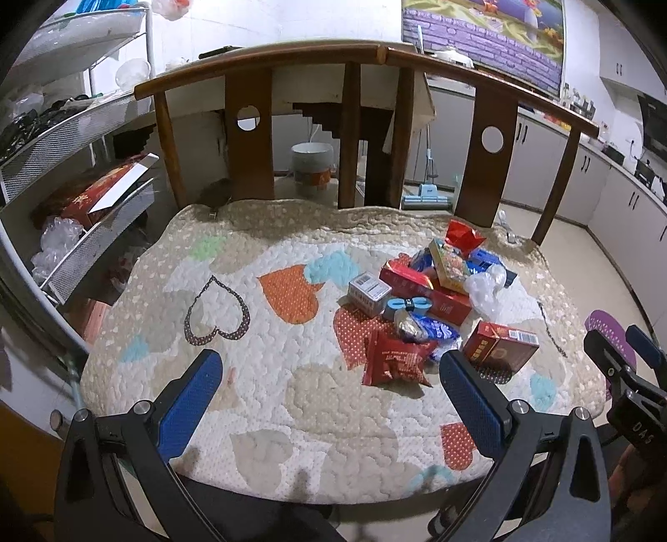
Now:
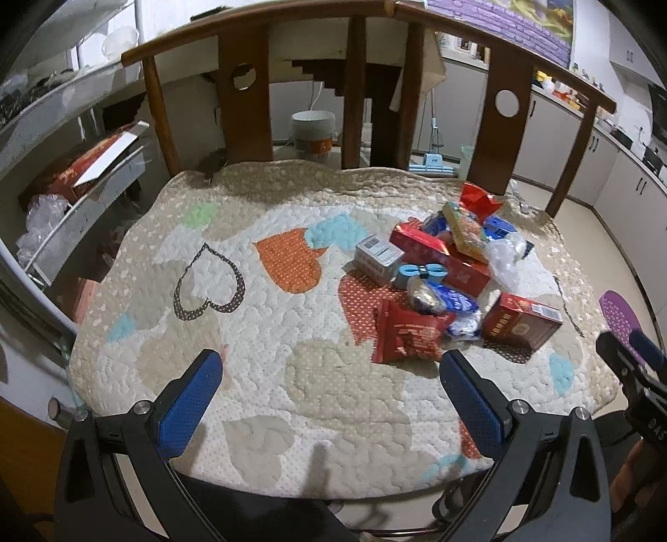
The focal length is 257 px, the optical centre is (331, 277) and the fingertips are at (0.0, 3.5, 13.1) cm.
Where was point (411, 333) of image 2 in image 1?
[396, 359]
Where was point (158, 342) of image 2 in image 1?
[170, 364]
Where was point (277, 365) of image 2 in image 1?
[279, 387]
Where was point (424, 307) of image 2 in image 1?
[408, 336]
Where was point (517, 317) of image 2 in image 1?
[494, 342]
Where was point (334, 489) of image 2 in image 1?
[329, 495]
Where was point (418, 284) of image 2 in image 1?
[404, 316]
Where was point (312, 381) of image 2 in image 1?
[310, 400]
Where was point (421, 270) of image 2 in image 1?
[407, 303]
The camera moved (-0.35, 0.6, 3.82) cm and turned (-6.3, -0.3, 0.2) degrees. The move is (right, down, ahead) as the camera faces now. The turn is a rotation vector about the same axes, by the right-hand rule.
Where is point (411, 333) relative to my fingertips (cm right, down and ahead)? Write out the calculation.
Match in image 1: (396, 359)
Lens distortion: small
Corrected for the turn = (396, 359) rotated by (6.3, 0.3, -0.2) degrees = (396, 329)
Disparity in x = 396 - 411 = -15 px
Pixels from centre = 396 - 331 = 65 px
Depth = (focal length * move right - pixels from centre * move ahead) / disparity = (257 * (-0.35) - 65 * 3.82) / (-15) = (-89.95 - 248.3) / (-15) = -338.25 / (-15) = 22.6 cm
Right of the camera ~ 7.4 cm
Down from the camera ~ 5.2 cm
From the fingertips = (right, down, depth) - fingertips = (7.4, 5.2, 22.6) - (0.0, 3.5, 13.1) = (7.4, 1.7, 9.5) cm
Is that point where the fingertips would close? no
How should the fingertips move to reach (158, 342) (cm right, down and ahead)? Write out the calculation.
Match in image 1: (170, 364)
Lens distortion: too large to triangulate
Estimated depth ~ 23.9 cm
Right of the camera ~ -20.0 cm
Down from the camera ~ 7.5 cm
From the fingertips = (right, down, depth) - fingertips = (-20.0, 7.5, 23.9) - (0.0, 3.5, 13.1) = (-20.0, 4.0, 10.8) cm
Is that point where the fingertips would close? no
